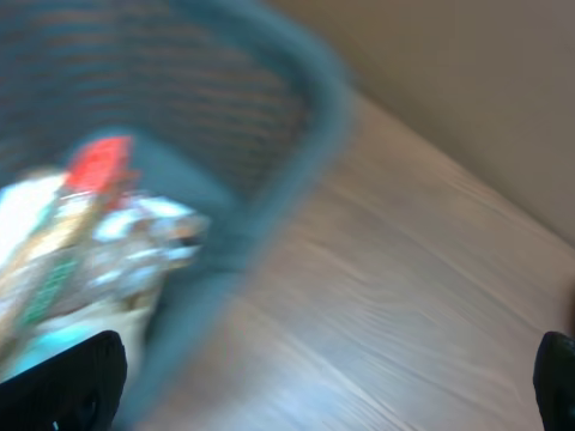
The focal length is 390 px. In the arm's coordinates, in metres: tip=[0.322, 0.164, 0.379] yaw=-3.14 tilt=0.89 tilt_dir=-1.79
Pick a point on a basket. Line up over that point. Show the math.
Basket: pixel (198, 76)
Going straight down, the gripper lands at: (231, 374)
Gap right in the image ≈ -0.066 m
Gap up in the image ≈ 0.249 m
Image right, in the arm's axes = (cos(yaw), sin(yaw)) = (cos(-3.14), sin(-3.14)) = (-1.000, -0.002)
Image up, in the arm's axes = (-sin(yaw), cos(yaw)) = (0.002, -1.000)
Move = gap right × image right + gap up × image up = -0.066 × (-1.000, -0.002) + 0.249 × (0.002, -1.000) = (0.066, -0.249) m
New position = tip + move = (0.322, 0.164) + (0.066, -0.249) = (0.388, -0.085) m
Length of the move = √(0.066² + (-0.249)²) = 0.258 m
Already lined up (within 0.02 m)? 0.258 ≥ 0.02, so no
